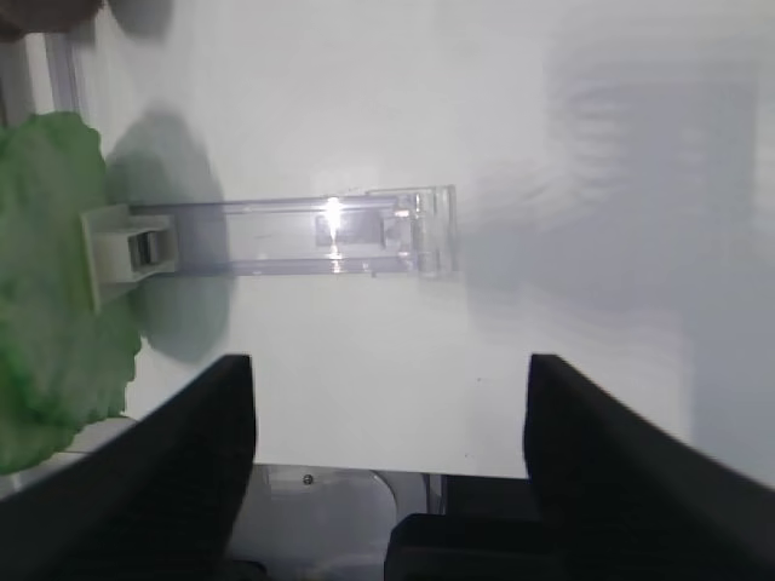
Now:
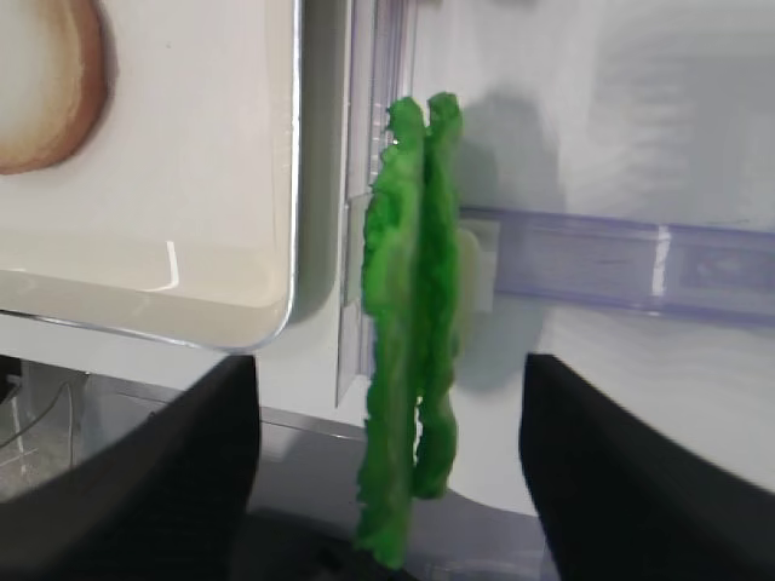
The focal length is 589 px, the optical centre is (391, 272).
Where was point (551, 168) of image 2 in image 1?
[205, 167]
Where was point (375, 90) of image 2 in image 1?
hidden
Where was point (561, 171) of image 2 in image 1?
[213, 168]
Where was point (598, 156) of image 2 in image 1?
[236, 153]
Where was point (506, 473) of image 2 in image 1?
hidden
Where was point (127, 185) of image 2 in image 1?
out of view
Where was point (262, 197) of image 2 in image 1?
out of view
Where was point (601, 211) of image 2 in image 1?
[248, 196]
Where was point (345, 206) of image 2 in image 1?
hidden
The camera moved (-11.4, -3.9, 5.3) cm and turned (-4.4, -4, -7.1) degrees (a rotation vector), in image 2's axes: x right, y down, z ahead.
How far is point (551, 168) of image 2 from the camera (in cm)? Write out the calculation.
In image 1: (205, 167)
Lens distortion: small
With the camera's turn undone = (205, 167) rotated by (4.4, 4, 7.1) degrees = (263, 102)
Disparity in x = 263 − 551 = -288 px
Pixels from centre = 263 − 391 = -128 px
Depth = (focal length × move right − pixels from centre × move ahead) / disparity = (589 × (-11.4) − (-128) × 5.3) / (-288) = (-6714.6 − (-678.4)) / (-288) = -6036.2 / (-288) = 21.0 cm
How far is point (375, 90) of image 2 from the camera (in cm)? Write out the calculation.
In image 1: hidden, so can't triangulate
Depth ≈ 22.1 cm
